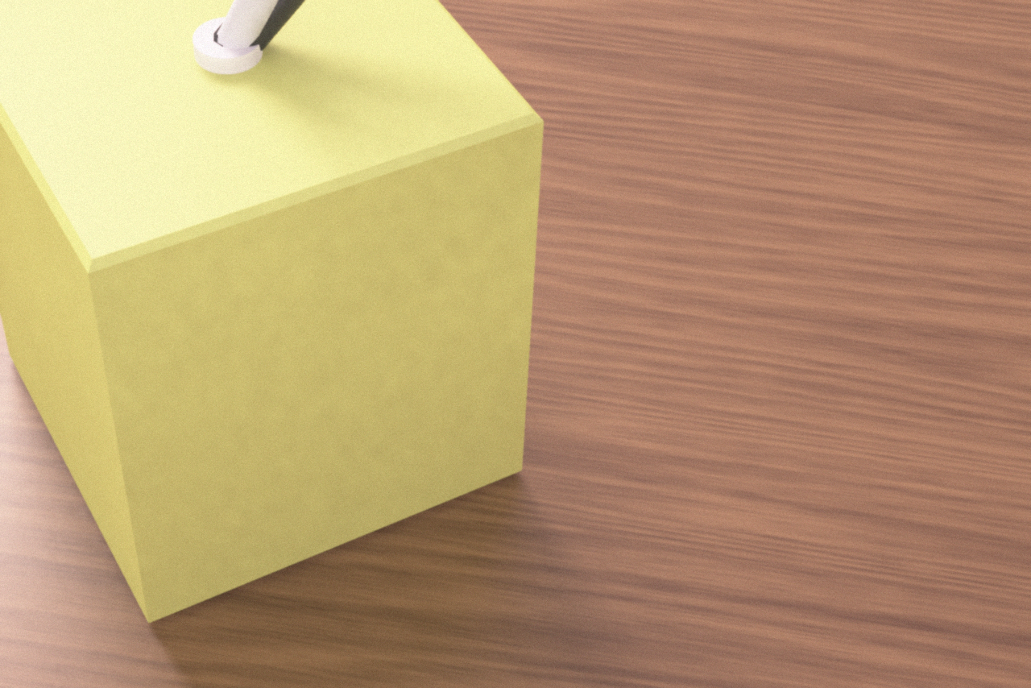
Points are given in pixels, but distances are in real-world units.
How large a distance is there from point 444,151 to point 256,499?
0.117 m

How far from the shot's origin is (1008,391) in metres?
0.608

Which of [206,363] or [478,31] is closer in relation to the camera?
[206,363]

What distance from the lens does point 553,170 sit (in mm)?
674

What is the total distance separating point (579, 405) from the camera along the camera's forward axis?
1.958 ft

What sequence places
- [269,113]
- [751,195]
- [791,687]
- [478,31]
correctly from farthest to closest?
[478,31], [751,195], [791,687], [269,113]

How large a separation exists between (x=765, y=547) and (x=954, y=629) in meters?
0.059

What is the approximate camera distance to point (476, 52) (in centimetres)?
49.2

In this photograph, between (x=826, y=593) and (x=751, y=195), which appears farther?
(x=751, y=195)

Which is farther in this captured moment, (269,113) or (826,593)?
(826,593)

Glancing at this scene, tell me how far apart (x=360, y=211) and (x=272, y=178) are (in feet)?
0.077

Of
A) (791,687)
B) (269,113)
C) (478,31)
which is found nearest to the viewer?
(269,113)

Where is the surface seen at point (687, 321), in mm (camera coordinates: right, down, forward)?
(57, -8, 625)

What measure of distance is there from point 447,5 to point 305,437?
27.8cm

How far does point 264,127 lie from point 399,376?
0.274 ft

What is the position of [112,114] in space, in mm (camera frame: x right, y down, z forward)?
(-100, -57, 469)

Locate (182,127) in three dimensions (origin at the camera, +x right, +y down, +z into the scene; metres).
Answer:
(-0.082, -0.053, 0.467)

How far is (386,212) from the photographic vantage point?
1.542 feet

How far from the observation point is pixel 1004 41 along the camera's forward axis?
737mm

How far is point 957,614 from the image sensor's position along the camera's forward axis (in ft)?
1.792

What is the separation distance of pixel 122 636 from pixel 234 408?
8.5 cm

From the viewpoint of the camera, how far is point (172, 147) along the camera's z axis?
0.462 metres

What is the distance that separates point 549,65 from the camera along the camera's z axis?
71.6 centimetres
